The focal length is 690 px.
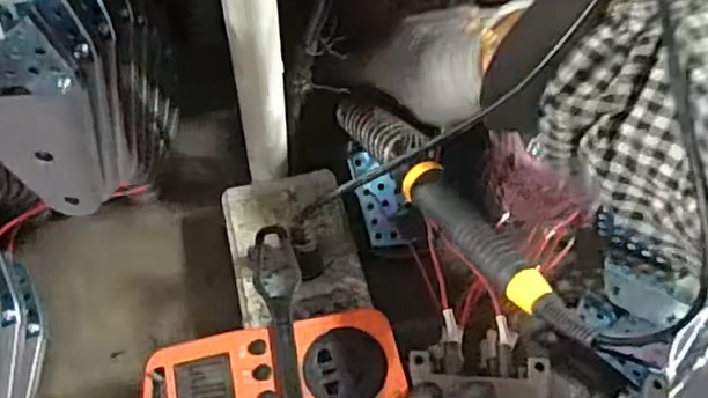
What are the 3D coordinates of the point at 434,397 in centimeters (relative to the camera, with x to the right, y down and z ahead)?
(3.8, 9.5, 33.0)

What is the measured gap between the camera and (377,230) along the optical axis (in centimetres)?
45.0

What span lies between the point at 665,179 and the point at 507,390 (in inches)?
4.81

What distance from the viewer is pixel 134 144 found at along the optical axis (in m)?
0.42

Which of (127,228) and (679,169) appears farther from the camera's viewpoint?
(127,228)

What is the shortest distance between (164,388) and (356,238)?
0.15 m

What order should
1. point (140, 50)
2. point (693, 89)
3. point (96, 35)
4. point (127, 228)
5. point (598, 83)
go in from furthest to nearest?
point (127, 228)
point (140, 50)
point (96, 35)
point (598, 83)
point (693, 89)

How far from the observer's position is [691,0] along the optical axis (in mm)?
302

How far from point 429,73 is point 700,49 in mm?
140

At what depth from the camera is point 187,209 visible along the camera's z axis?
475 millimetres

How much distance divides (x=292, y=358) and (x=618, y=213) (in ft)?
0.56

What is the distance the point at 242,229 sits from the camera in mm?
429

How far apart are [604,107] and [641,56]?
0.03m

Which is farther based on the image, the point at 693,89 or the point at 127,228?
the point at 127,228

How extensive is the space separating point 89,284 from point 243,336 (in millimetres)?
148

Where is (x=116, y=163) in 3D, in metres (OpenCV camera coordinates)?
(-0.134, -0.020, 0.388)

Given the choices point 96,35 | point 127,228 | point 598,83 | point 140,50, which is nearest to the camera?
point 598,83

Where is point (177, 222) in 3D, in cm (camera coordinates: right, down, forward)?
(-12.0, 1.6, 46.8)

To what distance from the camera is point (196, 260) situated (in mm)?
462

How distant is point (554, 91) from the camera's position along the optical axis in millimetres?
311

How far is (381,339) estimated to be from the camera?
0.35 metres

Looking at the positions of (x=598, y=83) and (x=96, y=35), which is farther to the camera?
(x=96, y=35)

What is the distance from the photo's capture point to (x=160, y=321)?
0.43 metres
